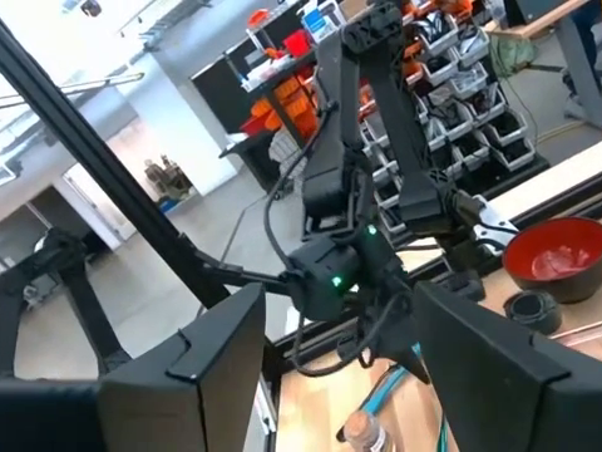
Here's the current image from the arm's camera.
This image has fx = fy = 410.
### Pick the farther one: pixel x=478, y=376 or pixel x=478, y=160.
pixel x=478, y=160

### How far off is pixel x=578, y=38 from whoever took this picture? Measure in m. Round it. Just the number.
2.1

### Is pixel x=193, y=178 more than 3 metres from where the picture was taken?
Yes

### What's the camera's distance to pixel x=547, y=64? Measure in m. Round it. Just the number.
3.3

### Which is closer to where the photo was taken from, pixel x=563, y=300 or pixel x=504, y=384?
pixel x=504, y=384

